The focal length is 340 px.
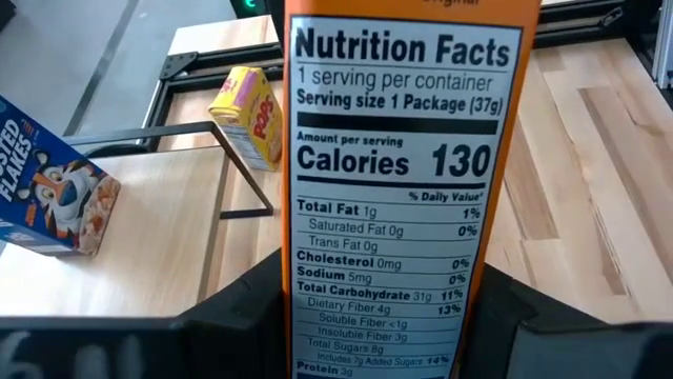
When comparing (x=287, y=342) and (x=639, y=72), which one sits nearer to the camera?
(x=287, y=342)

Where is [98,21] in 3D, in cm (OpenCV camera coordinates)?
(-174.1, -123.5, 243.6)

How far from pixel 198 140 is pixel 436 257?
1.754ft

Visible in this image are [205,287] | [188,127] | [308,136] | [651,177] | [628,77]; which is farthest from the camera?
[628,77]

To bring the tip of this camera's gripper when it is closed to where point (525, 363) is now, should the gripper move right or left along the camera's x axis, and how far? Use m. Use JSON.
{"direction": "right", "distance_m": 0.021}

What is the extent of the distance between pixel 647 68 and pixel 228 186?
0.610 meters

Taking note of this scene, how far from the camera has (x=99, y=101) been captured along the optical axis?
1.978 m

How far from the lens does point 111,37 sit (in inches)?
90.78

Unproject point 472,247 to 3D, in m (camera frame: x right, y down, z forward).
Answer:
(0.027, 0.011, 0.067)

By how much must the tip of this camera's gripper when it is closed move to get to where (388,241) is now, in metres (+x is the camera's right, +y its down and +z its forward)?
(0.000, -0.010, -0.043)

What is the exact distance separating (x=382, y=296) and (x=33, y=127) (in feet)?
0.966

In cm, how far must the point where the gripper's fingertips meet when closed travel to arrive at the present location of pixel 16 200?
25.7

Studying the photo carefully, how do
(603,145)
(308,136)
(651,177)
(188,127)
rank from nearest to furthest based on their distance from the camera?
(308,136)
(188,127)
(651,177)
(603,145)

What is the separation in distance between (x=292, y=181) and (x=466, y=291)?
42mm

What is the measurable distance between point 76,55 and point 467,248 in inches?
117.31

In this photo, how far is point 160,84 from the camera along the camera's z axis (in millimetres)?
591

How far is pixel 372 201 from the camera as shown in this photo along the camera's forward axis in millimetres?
64

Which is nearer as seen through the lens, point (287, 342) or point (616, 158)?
point (287, 342)

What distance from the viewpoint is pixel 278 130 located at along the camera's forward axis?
0.471 meters

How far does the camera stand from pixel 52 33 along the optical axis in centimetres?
244.6

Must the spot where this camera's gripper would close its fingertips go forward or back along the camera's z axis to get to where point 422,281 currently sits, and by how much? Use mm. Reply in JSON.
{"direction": "back", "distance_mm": 41}

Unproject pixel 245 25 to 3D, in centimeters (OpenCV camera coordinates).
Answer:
(-18.0, -32.1, 65.3)

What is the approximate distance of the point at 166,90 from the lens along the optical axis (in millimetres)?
584

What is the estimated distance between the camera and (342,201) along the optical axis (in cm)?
6.5

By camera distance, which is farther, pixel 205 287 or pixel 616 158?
pixel 616 158

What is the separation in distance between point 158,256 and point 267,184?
213mm

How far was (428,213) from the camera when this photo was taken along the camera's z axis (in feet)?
0.211
